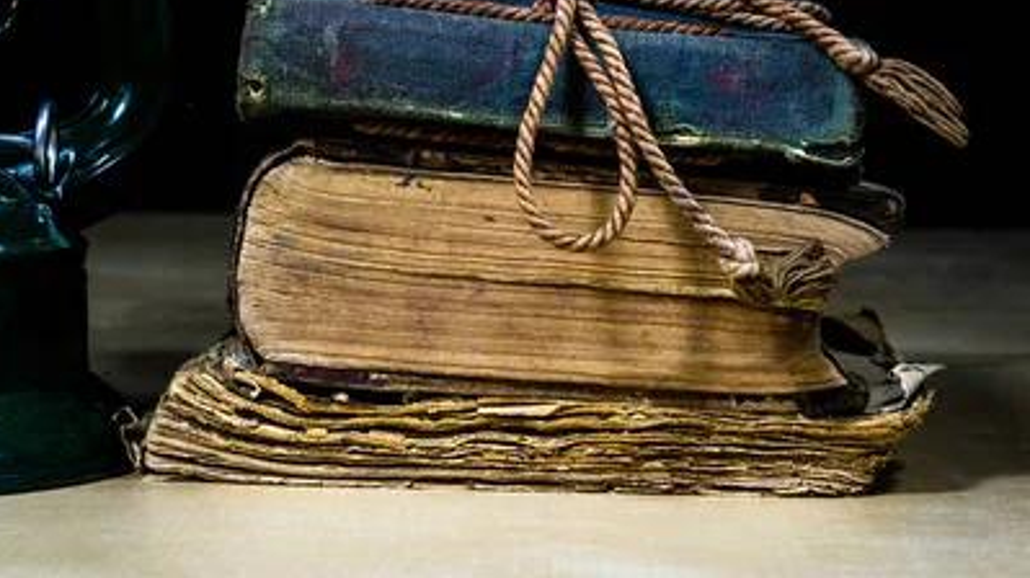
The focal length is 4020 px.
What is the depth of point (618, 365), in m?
0.885
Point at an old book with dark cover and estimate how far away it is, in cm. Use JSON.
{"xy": [520, 295], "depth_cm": 88.3}
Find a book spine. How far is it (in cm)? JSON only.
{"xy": [499, 68], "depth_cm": 87.6}
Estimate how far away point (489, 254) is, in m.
0.882
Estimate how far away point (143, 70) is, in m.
0.962
